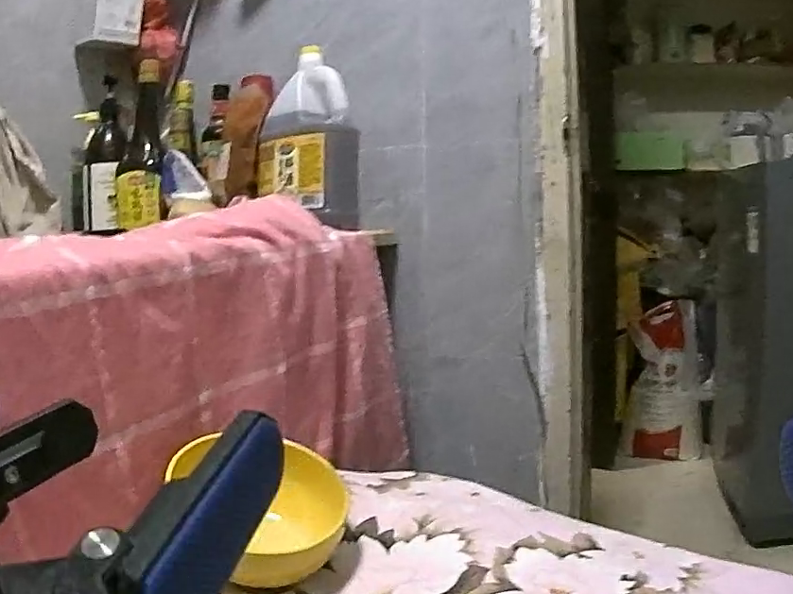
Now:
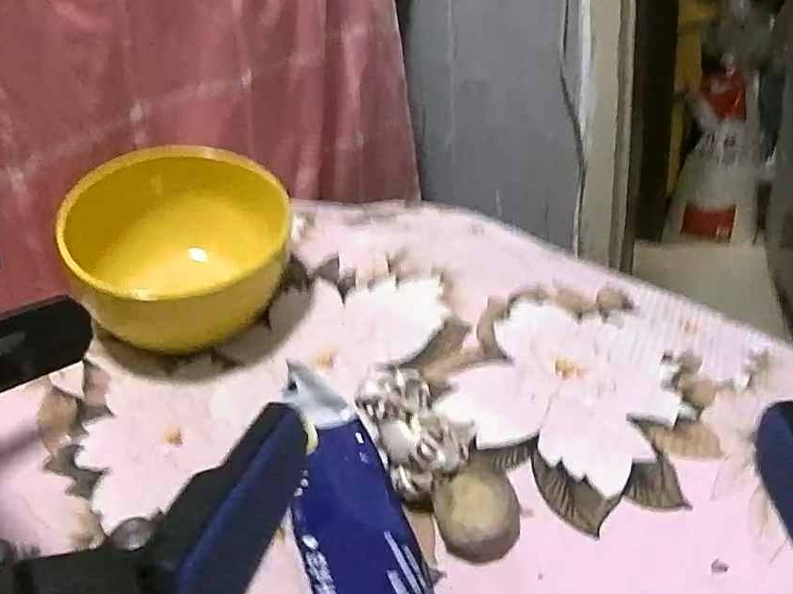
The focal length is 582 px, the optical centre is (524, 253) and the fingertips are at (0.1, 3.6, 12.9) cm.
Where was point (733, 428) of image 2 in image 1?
out of view
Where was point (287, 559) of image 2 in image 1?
out of view
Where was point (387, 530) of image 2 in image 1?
out of view
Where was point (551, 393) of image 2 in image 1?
out of view
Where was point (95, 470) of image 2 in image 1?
out of view
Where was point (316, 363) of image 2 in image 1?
out of view
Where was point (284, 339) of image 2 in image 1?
[349, 580]
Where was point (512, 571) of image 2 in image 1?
out of view
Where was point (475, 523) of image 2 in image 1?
out of view
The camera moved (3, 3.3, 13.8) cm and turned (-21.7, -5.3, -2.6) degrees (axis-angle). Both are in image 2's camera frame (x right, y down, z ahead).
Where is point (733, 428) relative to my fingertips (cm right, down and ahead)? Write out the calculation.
In image 1: out of view, so can't triangulate
Estimated depth ≈ 23.0 cm
Right of the camera ≈ 9.0 cm
Down from the camera ≈ 7.5 cm
Offset = (right, down, depth) - fingertips = (9.0, 7.5, 23.0) - (0.1, 3.6, 12.9) = (8.9, 3.9, 10.1) cm
Between the fingers? no
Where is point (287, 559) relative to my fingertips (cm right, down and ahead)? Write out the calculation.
In image 1: out of view, so can't triangulate
Estimated depth ≈ 18.2 cm
Right of the camera ≈ -8.8 cm
Down from the camera ≈ 11.4 cm
Offset = (right, down, depth) - fingertips = (-8.8, 11.4, 18.2) - (0.1, 3.6, 12.9) = (-8.9, 7.8, 5.3) cm
Between the fingers? no
